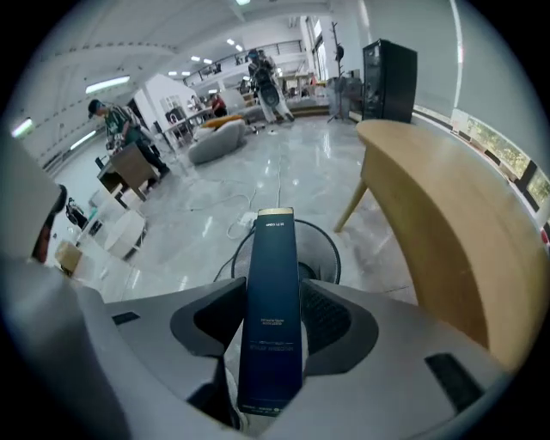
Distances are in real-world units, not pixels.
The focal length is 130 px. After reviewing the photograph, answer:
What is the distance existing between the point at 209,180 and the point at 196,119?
3582 mm

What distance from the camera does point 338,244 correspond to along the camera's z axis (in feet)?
1.707

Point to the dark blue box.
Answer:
(271, 257)

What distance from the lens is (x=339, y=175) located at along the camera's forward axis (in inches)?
32.35

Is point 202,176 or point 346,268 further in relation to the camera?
point 202,176

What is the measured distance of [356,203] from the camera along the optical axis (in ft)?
1.332

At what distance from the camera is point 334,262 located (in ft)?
0.808

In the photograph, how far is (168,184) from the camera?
142.2cm

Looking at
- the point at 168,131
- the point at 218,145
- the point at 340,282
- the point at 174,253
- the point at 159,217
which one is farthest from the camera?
the point at 168,131

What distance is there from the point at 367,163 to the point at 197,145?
173.3 cm

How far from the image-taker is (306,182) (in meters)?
0.832

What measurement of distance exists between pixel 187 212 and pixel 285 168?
849 mm

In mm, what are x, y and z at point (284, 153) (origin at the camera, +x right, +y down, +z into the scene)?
(85, -633, 1208)

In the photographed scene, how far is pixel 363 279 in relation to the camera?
1.334 ft

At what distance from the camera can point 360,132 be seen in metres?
0.193

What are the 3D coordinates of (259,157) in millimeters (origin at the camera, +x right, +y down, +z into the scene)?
(-157, -605, 1245)

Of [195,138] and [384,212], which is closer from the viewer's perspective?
[384,212]

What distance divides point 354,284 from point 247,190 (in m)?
0.821
